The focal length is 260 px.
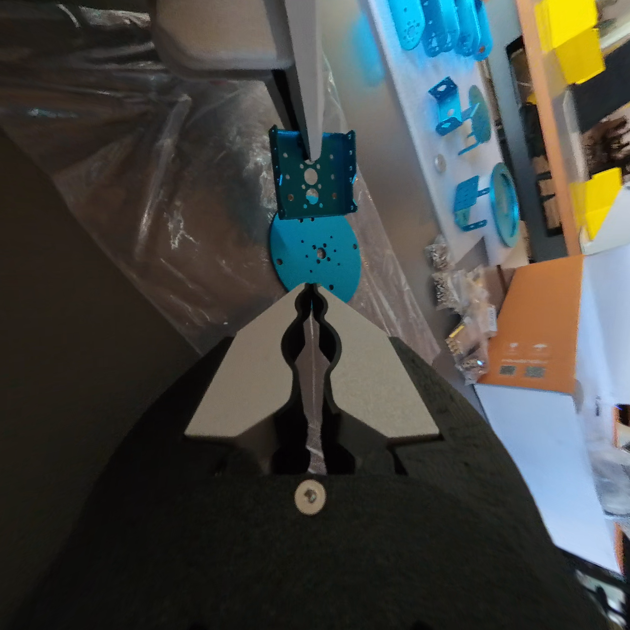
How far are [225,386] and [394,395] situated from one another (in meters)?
0.048

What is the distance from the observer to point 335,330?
0.099 m

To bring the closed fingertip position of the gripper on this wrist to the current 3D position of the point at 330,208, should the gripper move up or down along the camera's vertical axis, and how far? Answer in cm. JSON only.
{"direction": "up", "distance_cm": 4.6}

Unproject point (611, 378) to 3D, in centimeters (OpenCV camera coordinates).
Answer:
(56.0, 11.9, 50.0)

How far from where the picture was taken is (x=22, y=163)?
98 mm

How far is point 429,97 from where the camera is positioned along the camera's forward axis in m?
0.299

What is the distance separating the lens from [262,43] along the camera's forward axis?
0.100 metres

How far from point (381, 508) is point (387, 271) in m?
0.205

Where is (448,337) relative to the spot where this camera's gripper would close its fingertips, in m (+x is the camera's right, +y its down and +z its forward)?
(0.144, 0.039, 0.132)

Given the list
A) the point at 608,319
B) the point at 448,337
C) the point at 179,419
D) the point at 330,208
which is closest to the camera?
the point at 179,419

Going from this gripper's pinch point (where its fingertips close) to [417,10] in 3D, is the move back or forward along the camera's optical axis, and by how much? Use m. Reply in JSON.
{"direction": "forward", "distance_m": 0.098}

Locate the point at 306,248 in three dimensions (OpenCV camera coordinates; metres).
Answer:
(-0.005, -0.045, 0.177)

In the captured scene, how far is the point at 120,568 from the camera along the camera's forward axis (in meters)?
0.041

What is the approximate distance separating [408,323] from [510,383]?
0.147 m

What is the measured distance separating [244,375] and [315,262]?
11.7 centimetres

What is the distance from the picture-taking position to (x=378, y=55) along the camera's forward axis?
0.250 metres

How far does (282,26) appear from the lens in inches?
3.90

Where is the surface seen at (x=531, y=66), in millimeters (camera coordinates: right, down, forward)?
(654, -750, 799)

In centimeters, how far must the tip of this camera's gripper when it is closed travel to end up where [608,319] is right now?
61.9

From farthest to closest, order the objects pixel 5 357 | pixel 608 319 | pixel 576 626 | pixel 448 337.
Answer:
pixel 608 319 > pixel 448 337 > pixel 5 357 > pixel 576 626

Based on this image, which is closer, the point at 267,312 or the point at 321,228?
the point at 267,312

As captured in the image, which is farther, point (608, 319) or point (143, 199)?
point (608, 319)

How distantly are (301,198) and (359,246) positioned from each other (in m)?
0.078

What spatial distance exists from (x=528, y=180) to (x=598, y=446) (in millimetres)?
970

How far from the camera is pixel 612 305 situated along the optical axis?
47.7 centimetres

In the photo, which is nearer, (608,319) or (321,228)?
(321,228)

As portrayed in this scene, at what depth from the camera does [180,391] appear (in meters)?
0.075
